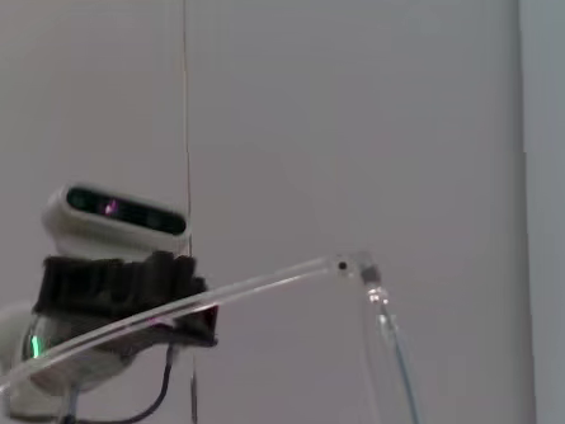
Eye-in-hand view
The estimated depth of the surface at (177, 106) from the camera is 0.81 meters.
In this image, the depth of the surface at (281, 328) is roughly 0.83 meters.
Measured from the camera, the surface at (179, 1) is 0.81 meters away.
The distance between the lens and the surface at (460, 144) is 0.89 meters.
The surface at (495, 253) is at a depth of 0.90 meters.
From where the picture was taken, the surface at (97, 404) is about 0.79 meters away.
In camera coordinates, the surface at (448, 217) has a depth of 0.89 meters.
